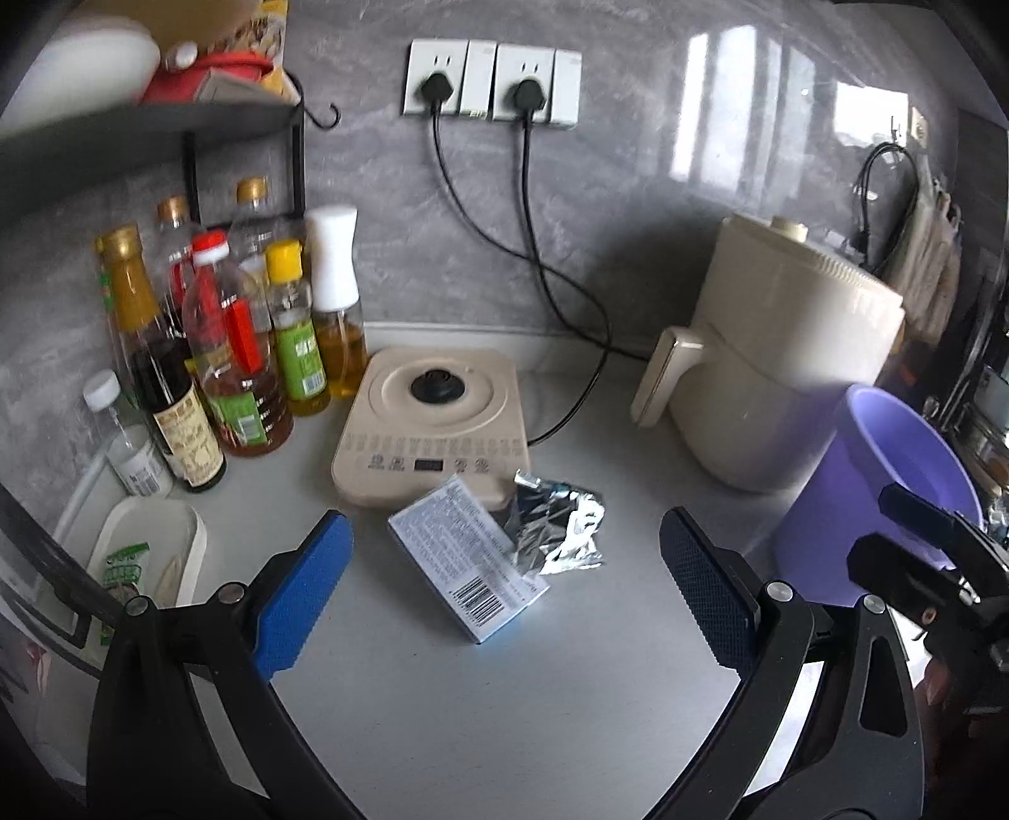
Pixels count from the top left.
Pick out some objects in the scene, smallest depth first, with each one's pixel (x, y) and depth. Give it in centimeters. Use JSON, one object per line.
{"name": "white cardboard box", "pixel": [459, 547], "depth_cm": 24.6}
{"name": "cream air fryer", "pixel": [782, 325], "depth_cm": 25.8}
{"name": "crumpled silver foil", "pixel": [553, 526], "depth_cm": 27.2}
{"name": "red capped plastic bottle", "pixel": [238, 374], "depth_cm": 28.6}
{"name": "yellow capped bottle", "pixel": [289, 297], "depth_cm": 31.7}
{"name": "beige electric kettle base", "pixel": [419, 418], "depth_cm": 36.4}
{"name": "white capped clear bottle", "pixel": [337, 318], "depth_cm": 37.3}

